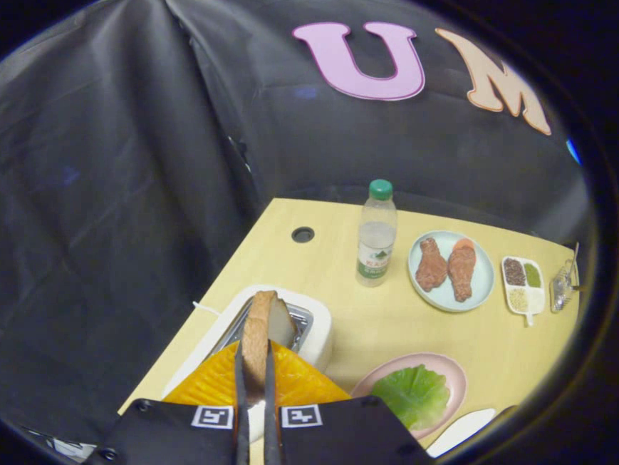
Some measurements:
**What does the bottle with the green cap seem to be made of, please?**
It seems to be made of clear plastic.

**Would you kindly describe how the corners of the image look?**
Dark, with a rounded fisheye vignette

**Checking: how far is the white toaster at (322, 326) from my camera right now, in mm? A rough figure will do. Answer in JSON.**
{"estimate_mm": 222}

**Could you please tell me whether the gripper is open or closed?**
Closed around a slice of bread

**How far into the scene is the green cap at (380, 190), counting from the camera, in mm? A rough figure will do. Answer in JSON.**
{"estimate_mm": 298}

**Which of the two, the spot at (168, 141) or the leafy greens at (412, 394), is further from the camera? Answer in JSON.**
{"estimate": "spot at (168, 141)"}

